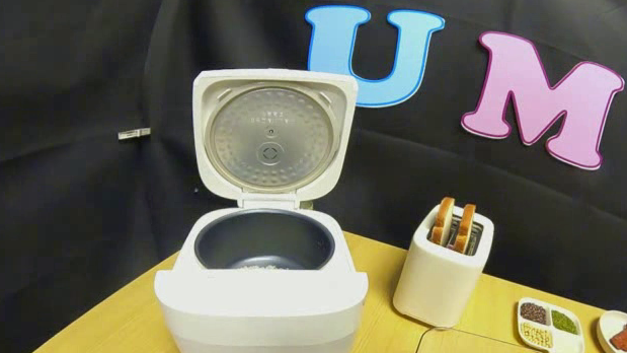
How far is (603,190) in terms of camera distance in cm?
51.3

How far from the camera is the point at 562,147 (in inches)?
21.80

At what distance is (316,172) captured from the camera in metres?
0.519

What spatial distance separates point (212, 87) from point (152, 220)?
70.2 centimetres

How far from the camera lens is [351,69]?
2.393ft

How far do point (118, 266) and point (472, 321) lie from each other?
1.000 metres

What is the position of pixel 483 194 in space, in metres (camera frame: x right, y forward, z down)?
(0.373, 0.648, 0.028)

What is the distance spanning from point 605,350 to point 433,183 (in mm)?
567

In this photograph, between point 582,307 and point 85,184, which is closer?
point 582,307

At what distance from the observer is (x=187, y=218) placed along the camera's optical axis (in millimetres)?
963

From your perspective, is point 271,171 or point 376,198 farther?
point 376,198

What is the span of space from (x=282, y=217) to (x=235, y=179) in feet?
0.342

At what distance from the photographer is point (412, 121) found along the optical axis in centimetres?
69.5

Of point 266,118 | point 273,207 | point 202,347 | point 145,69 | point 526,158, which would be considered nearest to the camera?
point 202,347

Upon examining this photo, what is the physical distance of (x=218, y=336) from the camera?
0.258 m

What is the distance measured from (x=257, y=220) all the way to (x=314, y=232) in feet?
0.315

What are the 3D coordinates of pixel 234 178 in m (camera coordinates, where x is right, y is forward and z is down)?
(-0.127, 0.516, -0.001)

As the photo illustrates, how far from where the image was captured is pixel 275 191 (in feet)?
1.721

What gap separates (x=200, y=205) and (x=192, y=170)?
0.404 ft

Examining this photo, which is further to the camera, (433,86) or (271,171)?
(433,86)

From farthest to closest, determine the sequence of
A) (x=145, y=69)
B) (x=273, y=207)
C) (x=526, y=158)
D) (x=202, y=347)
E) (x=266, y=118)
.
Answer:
(x=145, y=69), (x=526, y=158), (x=273, y=207), (x=266, y=118), (x=202, y=347)

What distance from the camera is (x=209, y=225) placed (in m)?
0.463

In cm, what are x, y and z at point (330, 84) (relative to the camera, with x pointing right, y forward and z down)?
(2.1, 44.1, -14.8)
